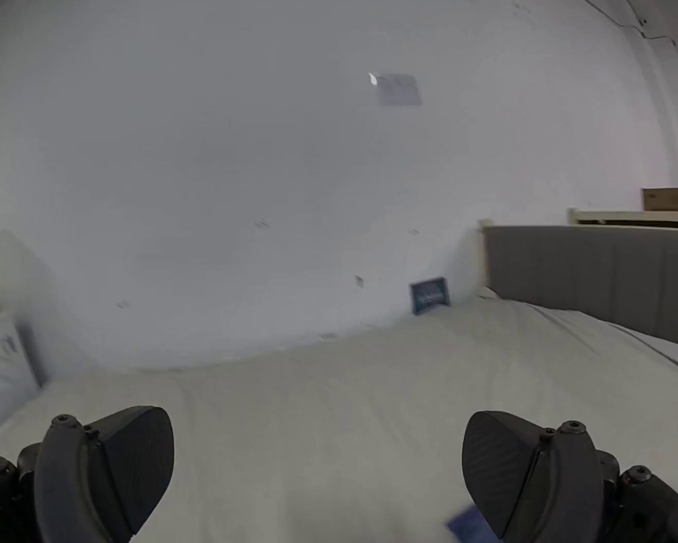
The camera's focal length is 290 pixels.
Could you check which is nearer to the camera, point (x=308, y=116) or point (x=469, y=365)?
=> point (x=469, y=365)
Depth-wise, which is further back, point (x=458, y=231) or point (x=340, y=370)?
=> point (x=458, y=231)
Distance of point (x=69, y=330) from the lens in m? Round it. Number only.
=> 0.91
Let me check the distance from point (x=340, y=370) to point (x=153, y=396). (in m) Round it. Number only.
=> 0.59
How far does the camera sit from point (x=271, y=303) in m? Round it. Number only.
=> 1.10
